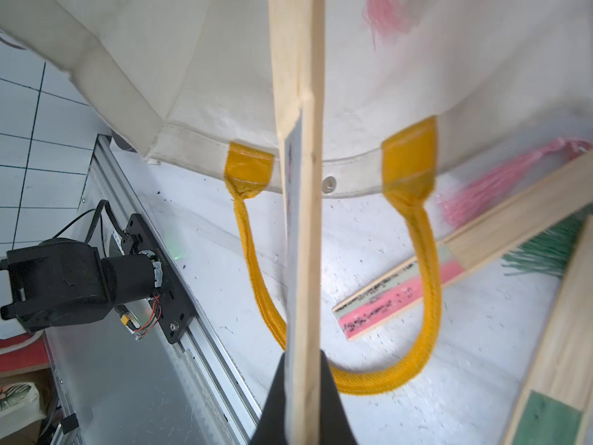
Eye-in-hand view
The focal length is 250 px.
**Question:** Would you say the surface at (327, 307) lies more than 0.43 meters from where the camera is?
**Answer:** No.

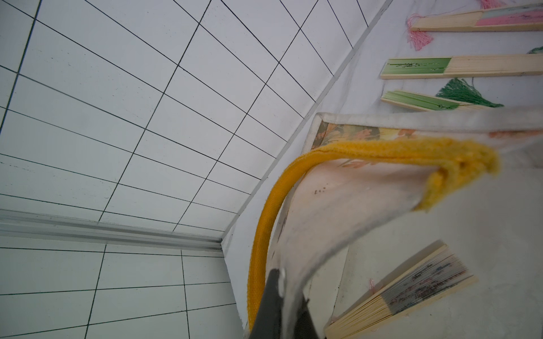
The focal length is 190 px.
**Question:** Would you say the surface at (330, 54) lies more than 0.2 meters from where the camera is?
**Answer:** Yes.

